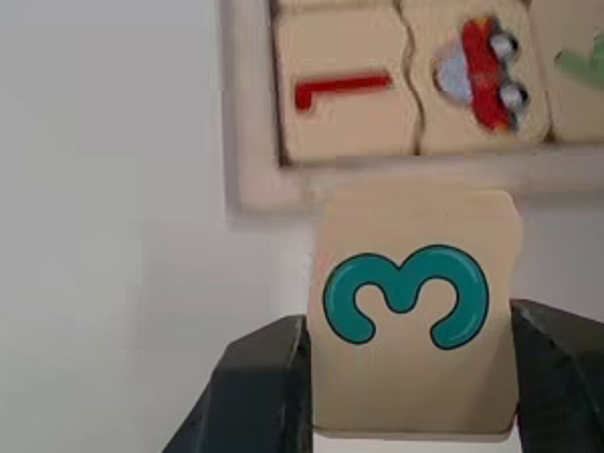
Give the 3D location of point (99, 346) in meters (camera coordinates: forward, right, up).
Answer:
(0.155, -0.039, -0.023)

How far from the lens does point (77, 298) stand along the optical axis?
159 millimetres

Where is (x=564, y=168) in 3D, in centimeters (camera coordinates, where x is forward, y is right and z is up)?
(16.4, 5.5, 1.2)

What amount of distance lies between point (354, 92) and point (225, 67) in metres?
0.029

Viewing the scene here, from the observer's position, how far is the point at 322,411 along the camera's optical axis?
98mm

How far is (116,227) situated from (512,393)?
96 mm

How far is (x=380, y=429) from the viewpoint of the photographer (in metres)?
0.097

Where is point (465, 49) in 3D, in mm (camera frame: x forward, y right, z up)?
(173, 36, 39)

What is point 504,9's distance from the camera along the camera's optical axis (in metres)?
0.176

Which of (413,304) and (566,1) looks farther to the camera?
(566,1)

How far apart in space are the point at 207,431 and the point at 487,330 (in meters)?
0.040

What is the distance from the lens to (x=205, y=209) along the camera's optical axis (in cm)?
16.5

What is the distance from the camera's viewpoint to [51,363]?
6.08 inches

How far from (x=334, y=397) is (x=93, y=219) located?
8.5cm

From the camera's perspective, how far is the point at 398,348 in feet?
0.321

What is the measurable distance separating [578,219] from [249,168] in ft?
0.226

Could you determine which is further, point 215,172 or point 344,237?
point 215,172

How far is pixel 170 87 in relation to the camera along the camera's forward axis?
0.176 m

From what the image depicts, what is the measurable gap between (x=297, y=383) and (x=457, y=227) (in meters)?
0.031

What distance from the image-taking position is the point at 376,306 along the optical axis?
9.9 centimetres

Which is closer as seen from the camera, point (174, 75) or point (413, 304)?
point (413, 304)
